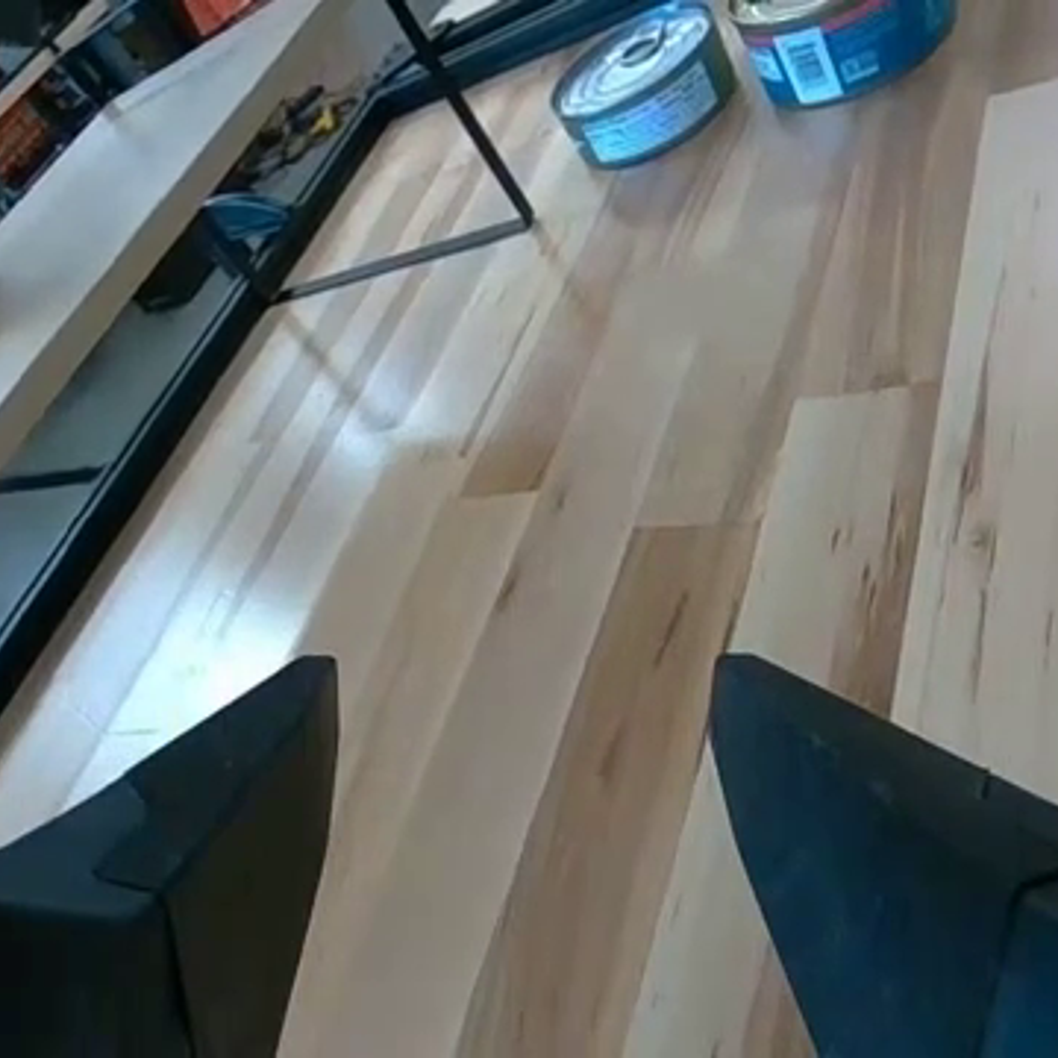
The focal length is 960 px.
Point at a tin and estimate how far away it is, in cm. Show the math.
Location: (833, 69)
Edge pixels: (750, 54), (930, 54)
Span in the image = 930 − 750 = 180 px
Physical span ≈ 7.0 cm
Distance from the camera = focal length × physical span / span in the image = 960 × 7.0 / 180 = 37.3 cm
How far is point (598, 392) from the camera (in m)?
0.364
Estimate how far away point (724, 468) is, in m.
0.303
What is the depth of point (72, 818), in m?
0.067
